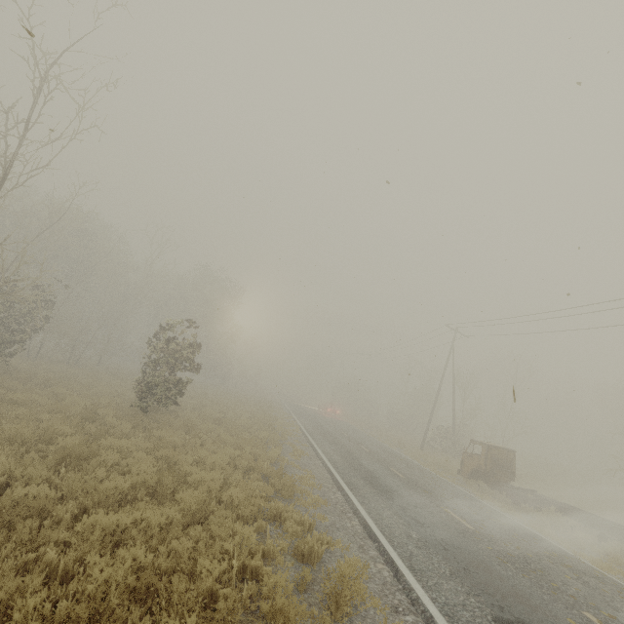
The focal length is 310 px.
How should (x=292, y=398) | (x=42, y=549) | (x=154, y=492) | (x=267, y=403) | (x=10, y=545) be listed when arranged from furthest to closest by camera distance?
(x=292, y=398) > (x=267, y=403) > (x=154, y=492) > (x=42, y=549) > (x=10, y=545)

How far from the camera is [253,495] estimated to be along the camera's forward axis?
27.1 feet

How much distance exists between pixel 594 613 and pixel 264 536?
695 cm

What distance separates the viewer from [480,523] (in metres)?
10.6

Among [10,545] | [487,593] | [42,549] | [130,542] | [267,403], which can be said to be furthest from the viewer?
[267,403]

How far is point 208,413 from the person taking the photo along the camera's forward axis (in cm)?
1831

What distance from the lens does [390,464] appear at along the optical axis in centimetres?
1692

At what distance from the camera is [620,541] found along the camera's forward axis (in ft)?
42.1

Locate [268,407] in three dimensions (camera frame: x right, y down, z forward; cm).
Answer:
(-413, 905, 2970)

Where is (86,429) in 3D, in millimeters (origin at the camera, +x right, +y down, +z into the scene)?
(-7189, 3742, 9938)

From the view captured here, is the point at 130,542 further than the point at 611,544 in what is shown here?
No

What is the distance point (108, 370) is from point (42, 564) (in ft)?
97.8

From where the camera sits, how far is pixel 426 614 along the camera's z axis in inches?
211

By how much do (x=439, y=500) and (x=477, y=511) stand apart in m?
1.49

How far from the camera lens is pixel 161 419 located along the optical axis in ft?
47.5

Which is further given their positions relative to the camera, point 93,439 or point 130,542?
point 93,439

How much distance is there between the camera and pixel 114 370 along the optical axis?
29078mm

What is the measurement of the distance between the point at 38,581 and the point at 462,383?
33.7 m

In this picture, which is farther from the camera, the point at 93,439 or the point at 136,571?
the point at 93,439

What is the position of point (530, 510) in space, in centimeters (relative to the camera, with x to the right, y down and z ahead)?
(1027, 931, 1463)

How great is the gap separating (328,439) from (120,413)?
12.3 metres

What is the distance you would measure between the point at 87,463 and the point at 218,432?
23.4 ft
